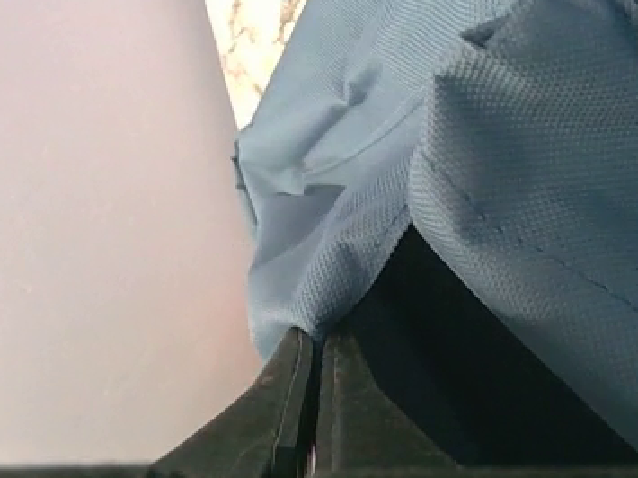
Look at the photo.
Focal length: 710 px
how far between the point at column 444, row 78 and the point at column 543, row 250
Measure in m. 0.037 m
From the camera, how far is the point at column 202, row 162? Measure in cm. 79.1 cm
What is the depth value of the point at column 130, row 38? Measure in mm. 750 mm
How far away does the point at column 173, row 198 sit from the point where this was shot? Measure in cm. 78.8 cm
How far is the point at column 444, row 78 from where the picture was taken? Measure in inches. 5.1 in
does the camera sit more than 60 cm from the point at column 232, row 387 yes
